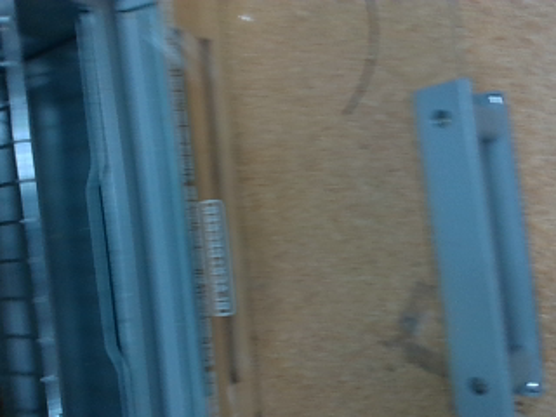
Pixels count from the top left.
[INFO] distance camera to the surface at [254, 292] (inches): 13.4
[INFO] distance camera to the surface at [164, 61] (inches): 11.2
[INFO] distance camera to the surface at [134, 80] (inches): 11.3
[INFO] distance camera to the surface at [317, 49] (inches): 12.1
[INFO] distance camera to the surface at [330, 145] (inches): 12.0
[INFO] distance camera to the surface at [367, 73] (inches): 11.4
